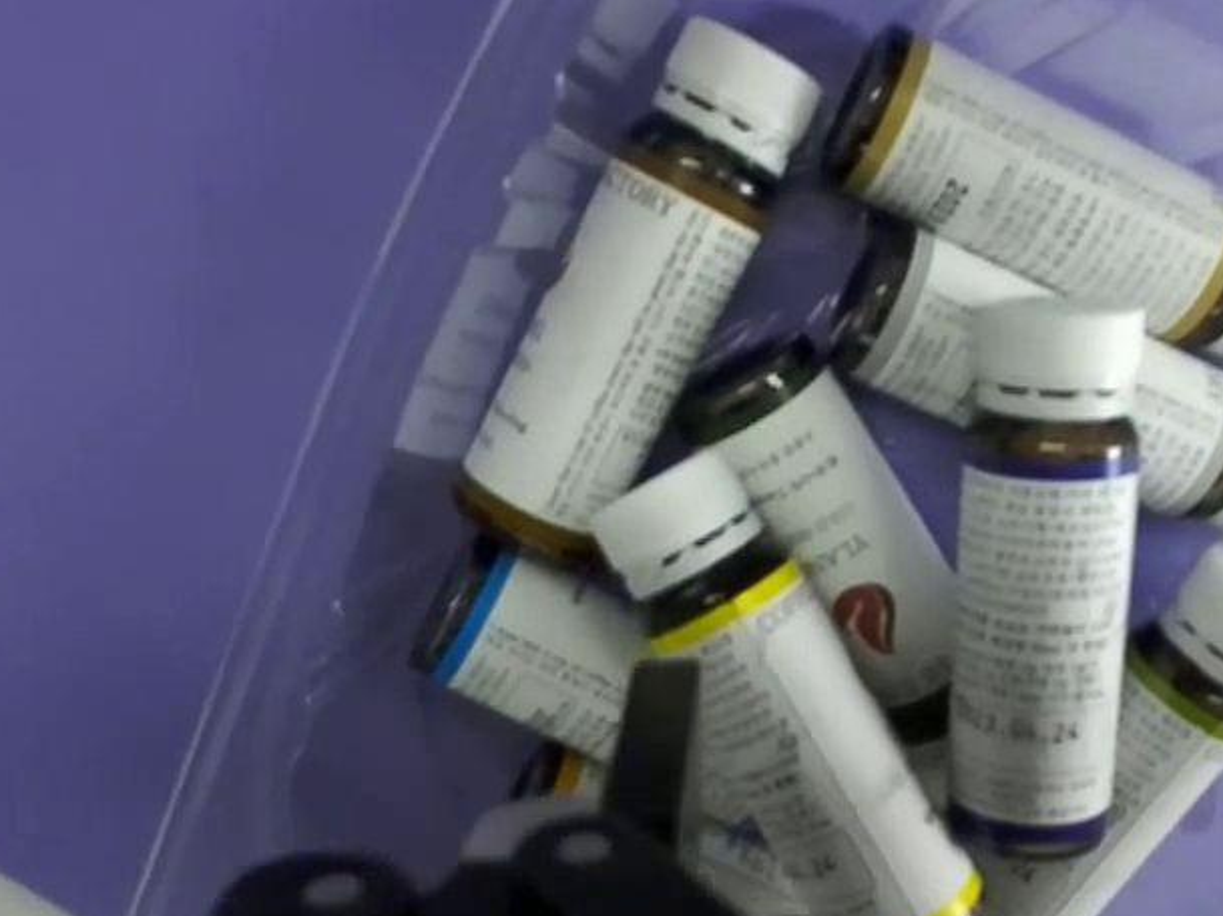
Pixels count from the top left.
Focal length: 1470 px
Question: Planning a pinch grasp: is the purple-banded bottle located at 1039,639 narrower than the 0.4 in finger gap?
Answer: no

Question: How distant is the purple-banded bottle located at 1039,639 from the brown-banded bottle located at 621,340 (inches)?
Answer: 2.8 in

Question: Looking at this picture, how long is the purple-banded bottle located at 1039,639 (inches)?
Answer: 3.2 in

